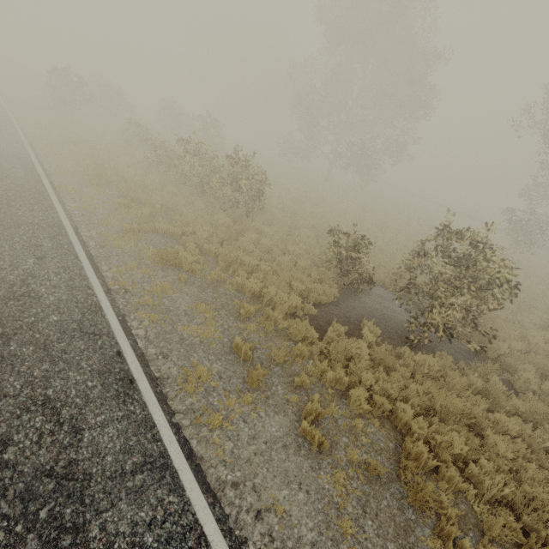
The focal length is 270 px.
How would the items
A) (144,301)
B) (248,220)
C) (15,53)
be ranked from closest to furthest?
(144,301) < (248,220) < (15,53)

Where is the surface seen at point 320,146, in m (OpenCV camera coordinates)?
(4.54, -12.68, 27.14)

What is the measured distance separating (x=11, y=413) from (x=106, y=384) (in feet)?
3.74

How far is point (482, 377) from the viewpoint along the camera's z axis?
7887 millimetres

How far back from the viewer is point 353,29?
2180 centimetres

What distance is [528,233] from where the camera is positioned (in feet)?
68.1

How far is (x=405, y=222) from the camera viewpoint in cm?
2194

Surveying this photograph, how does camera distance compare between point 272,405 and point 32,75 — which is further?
point 32,75

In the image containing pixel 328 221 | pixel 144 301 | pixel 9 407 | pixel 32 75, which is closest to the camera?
pixel 9 407

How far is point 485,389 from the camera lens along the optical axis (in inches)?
291

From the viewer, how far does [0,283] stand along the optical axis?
5656 millimetres

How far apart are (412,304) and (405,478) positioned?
7.57m

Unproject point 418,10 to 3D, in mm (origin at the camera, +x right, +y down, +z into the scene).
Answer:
(11107, -20390, 21219)

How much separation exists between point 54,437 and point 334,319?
21.0ft

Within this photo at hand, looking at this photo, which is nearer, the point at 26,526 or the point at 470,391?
the point at 26,526

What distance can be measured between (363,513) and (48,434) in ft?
15.2

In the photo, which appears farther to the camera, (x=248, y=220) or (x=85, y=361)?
(x=248, y=220)

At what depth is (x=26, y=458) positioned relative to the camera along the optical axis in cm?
341

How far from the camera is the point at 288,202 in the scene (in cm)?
1741

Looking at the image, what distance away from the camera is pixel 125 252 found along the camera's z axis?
27.2ft

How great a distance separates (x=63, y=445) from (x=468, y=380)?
906 cm

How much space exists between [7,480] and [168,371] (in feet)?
7.85

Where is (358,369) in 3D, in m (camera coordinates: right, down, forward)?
(1.97, 2.24, 6.48)
